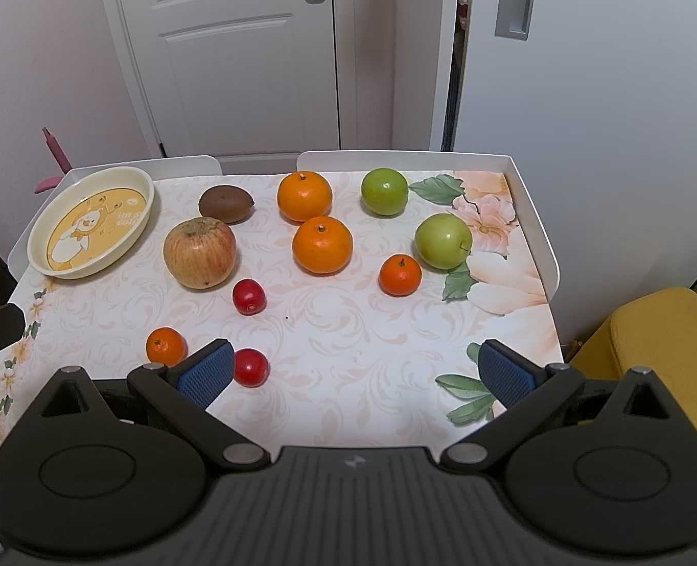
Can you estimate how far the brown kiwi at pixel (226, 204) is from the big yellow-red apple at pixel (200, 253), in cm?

10.2 centimeters.

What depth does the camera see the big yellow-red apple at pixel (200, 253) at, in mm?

321 millimeters.

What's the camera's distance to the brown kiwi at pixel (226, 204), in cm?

40.3 centimeters.

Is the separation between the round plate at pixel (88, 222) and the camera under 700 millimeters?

Yes.

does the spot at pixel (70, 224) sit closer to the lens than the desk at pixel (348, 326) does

No.

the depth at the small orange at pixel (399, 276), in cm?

34.0 centimeters.

